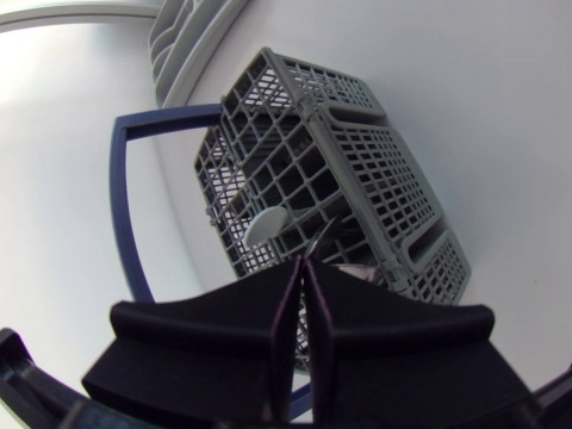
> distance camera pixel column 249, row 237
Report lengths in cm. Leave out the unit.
14.8
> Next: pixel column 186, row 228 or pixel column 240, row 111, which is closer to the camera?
pixel column 240, row 111
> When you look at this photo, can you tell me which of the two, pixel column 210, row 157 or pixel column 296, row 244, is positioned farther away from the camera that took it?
pixel column 210, row 157
